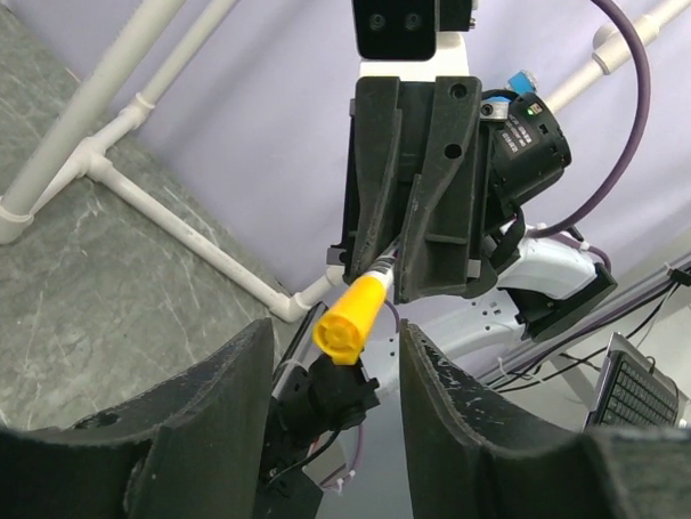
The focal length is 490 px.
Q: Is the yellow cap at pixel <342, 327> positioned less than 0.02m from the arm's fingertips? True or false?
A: False.
